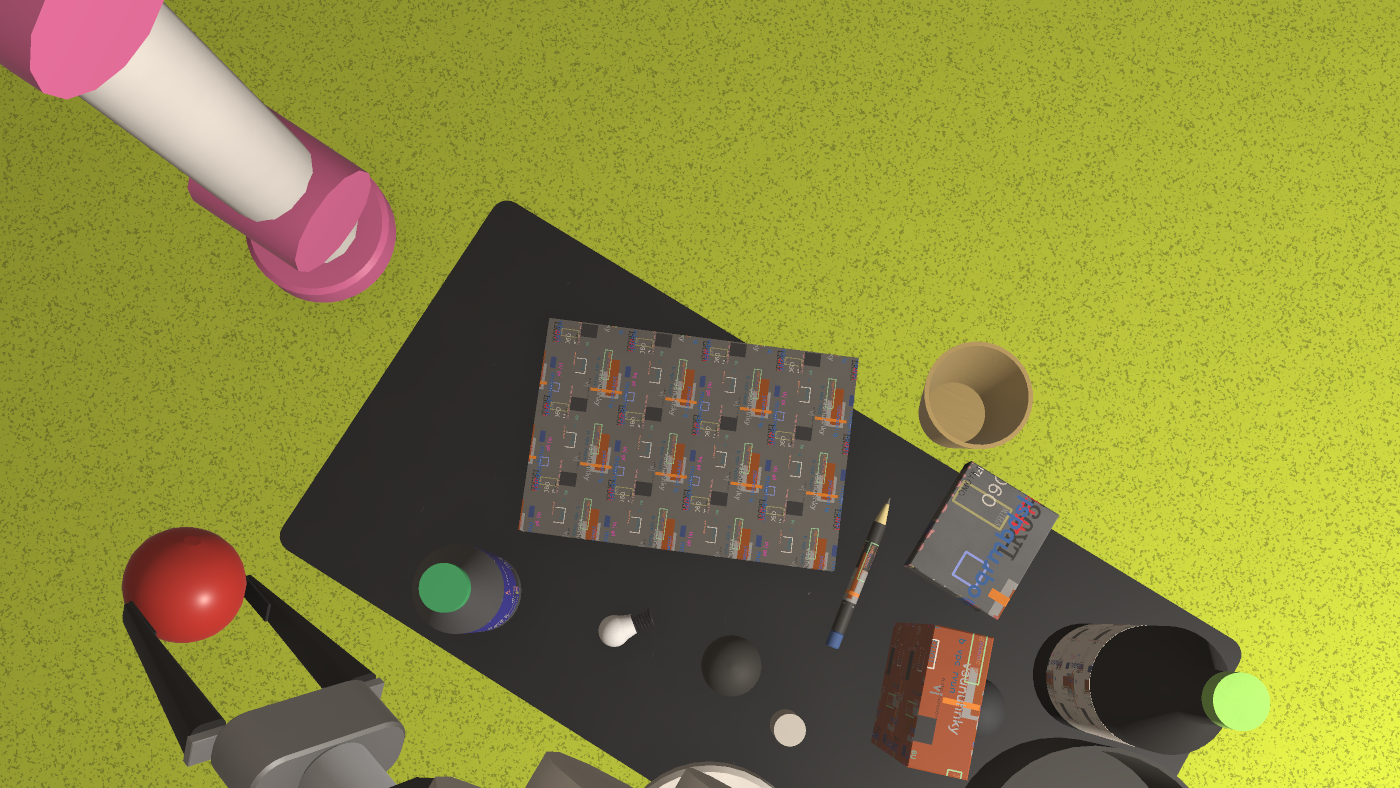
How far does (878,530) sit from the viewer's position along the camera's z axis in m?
1.067

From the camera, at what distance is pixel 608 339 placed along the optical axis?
108.1 centimetres

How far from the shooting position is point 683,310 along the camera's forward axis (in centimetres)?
110.0

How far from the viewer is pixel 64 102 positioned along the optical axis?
1120mm

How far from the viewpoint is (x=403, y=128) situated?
112.0 centimetres

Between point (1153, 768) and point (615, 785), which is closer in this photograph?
point (615, 785)

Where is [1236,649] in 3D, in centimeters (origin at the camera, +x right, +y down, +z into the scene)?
(39.0, 18.6, 106.8)

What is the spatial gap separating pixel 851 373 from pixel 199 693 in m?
0.512

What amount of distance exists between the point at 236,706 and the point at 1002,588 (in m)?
0.556

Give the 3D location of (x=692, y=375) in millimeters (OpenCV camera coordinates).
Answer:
(-6, -14, 1078)

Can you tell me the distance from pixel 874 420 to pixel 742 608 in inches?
6.70

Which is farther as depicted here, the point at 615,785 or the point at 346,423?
the point at 346,423

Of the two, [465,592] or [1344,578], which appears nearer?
[465,592]

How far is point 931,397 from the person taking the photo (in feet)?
3.578

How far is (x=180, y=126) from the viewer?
0.755 meters

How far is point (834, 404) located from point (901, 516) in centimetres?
9.6

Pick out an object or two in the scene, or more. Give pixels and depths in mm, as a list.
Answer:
- cylinder (787, 727): 1009 mm

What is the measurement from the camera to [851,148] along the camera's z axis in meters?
1.122
